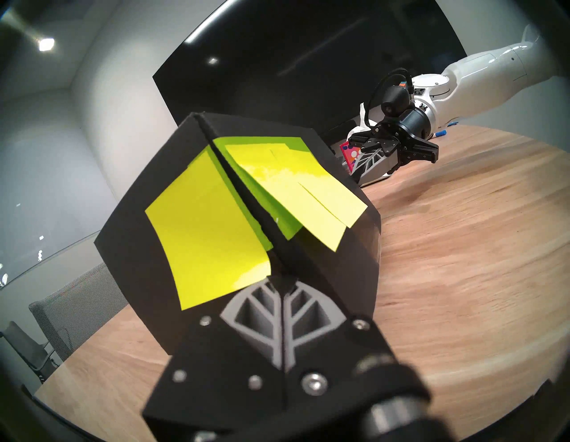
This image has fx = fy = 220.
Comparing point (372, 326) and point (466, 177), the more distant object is point (466, 177).
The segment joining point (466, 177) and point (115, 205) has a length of 285.4 centimetres.
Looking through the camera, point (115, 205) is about 217.8 centimetres away.
